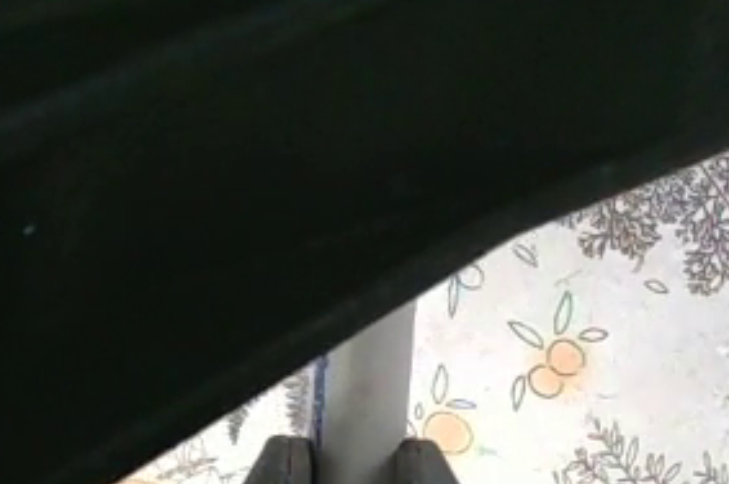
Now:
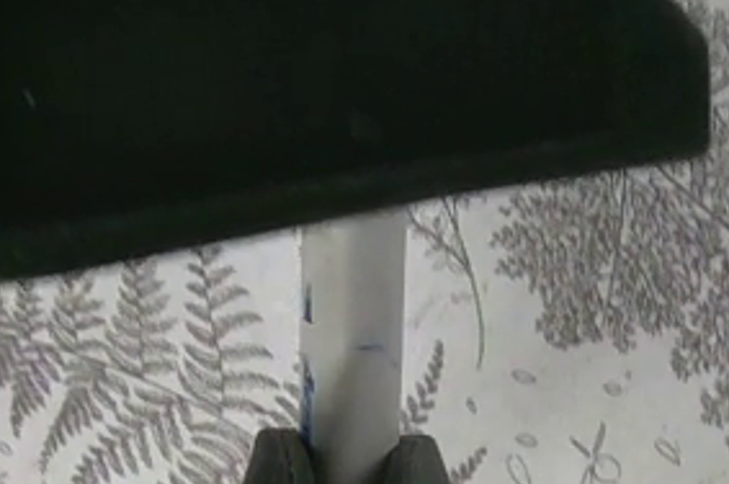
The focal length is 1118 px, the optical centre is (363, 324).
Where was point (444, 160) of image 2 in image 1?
moved
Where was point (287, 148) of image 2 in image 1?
moved
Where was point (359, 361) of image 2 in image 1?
moved
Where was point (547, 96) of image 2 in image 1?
moved
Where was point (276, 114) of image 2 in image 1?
moved
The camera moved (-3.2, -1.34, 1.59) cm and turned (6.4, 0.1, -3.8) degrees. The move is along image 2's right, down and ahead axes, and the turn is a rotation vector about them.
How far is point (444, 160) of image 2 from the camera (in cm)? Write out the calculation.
Match in image 1: it moved, so can't triangulate
Depth ≈ 9.5 cm
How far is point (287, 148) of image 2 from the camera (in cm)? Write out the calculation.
Match in image 1: it moved, so can't triangulate
Depth ≈ 9.1 cm
